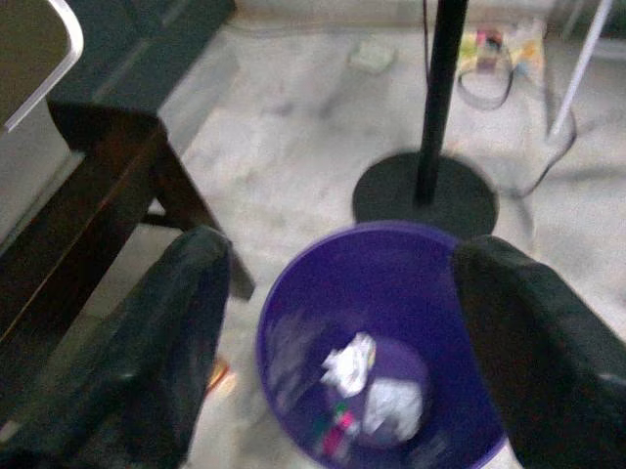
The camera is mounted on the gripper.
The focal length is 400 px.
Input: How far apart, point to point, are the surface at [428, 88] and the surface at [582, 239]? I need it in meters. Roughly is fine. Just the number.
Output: 0.43
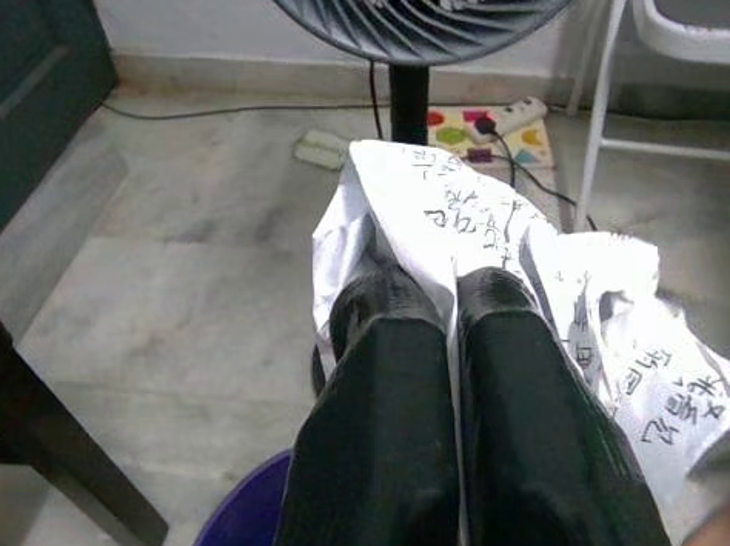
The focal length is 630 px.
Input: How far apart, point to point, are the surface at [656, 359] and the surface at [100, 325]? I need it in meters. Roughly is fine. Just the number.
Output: 0.98
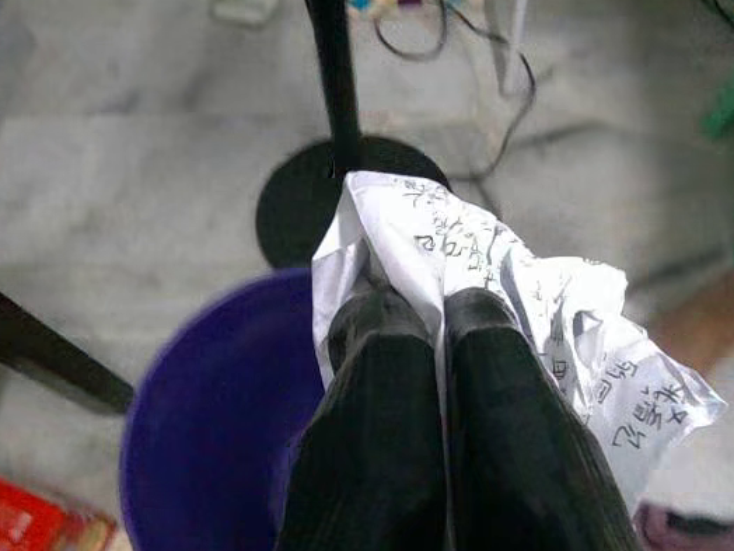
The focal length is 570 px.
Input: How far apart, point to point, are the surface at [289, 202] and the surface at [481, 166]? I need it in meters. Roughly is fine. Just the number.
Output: 0.29
